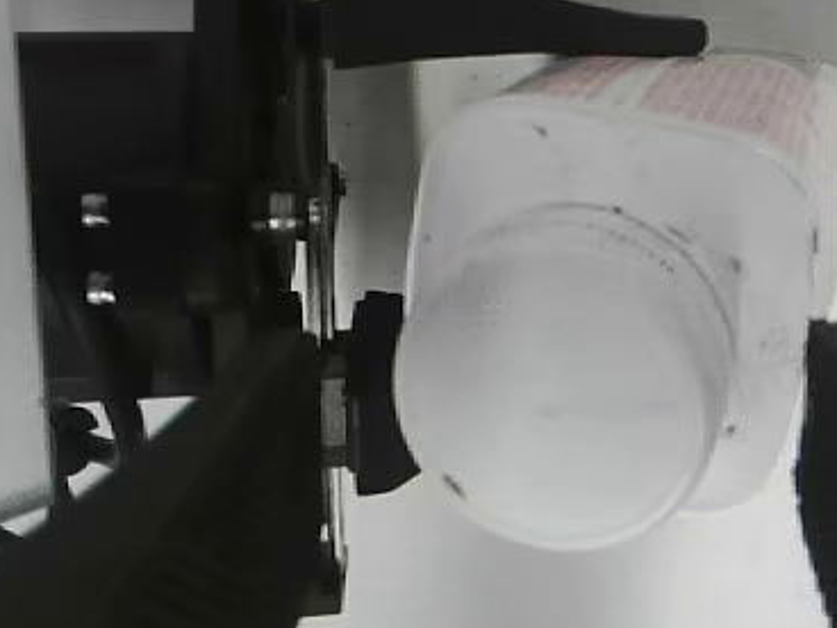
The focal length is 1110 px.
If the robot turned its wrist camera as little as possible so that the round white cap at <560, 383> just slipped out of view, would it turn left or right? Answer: left
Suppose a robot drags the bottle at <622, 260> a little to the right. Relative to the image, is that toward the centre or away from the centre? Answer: away from the centre
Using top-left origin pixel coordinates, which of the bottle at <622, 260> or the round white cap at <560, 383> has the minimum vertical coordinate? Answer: the bottle
